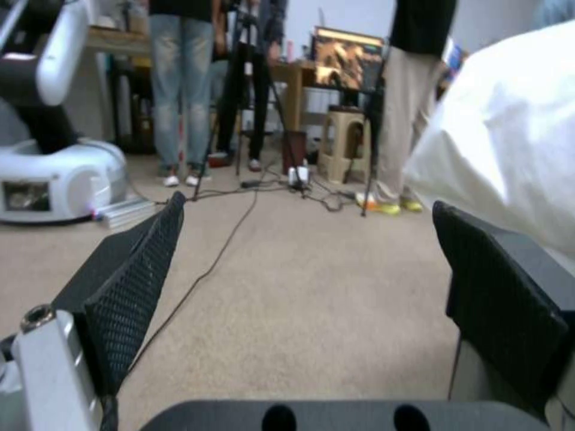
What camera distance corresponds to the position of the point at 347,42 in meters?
1.918

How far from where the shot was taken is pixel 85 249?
3.598 ft

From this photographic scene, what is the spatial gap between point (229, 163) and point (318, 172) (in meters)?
0.703

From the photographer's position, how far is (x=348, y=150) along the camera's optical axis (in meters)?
2.041

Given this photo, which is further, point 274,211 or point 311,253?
point 274,211

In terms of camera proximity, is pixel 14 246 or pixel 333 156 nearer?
pixel 14 246

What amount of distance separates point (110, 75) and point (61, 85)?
1605 millimetres

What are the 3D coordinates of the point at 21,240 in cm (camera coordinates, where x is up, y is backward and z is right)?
(-7.1, -112.4, -104.3)

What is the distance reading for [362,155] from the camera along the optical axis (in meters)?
2.070

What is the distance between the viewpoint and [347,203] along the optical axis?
5.733 feet

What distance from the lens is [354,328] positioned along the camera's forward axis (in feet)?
2.700

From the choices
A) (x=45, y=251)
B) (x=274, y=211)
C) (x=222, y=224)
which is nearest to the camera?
(x=45, y=251)

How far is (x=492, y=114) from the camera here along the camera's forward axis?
0.350 metres

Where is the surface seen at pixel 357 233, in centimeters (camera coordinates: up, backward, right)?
(-6.1, -138.7, 33.3)

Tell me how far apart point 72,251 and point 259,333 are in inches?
31.48

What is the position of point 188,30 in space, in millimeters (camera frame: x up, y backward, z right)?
(753, -1556, -538)

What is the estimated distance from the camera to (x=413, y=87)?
147.5cm

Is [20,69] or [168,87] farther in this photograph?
[168,87]

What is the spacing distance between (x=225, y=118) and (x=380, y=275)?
1.460 metres

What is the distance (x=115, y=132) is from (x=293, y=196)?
70.47 inches

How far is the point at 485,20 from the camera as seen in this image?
12.369ft

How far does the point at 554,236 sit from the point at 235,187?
66.78 inches

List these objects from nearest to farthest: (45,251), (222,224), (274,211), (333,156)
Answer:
1. (45,251)
2. (222,224)
3. (274,211)
4. (333,156)
